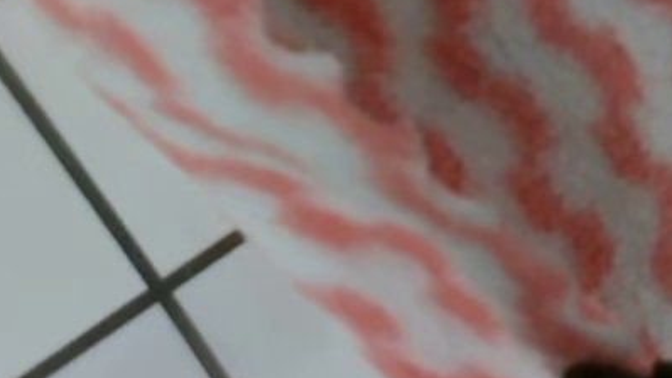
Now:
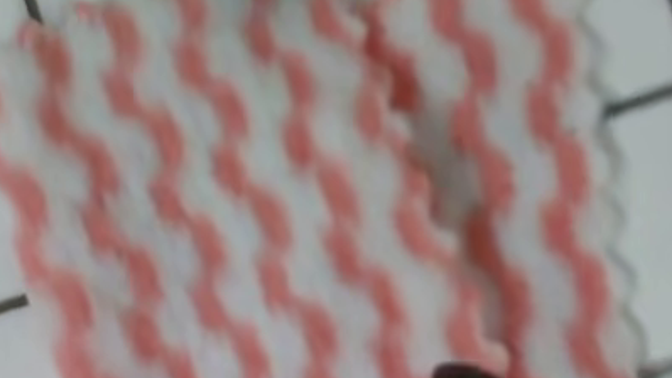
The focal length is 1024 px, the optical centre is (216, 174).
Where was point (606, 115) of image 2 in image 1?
out of view
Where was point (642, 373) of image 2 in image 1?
out of view
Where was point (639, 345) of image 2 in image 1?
out of view
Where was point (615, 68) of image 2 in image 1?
out of view
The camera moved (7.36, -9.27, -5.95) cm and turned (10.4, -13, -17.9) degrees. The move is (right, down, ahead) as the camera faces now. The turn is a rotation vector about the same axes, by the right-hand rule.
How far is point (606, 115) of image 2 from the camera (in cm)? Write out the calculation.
In image 1: out of view, so can't triangulate
Depth ≈ 21.9 cm
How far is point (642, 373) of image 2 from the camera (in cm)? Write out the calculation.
In image 1: out of view, so can't triangulate
Depth ≈ 22.0 cm
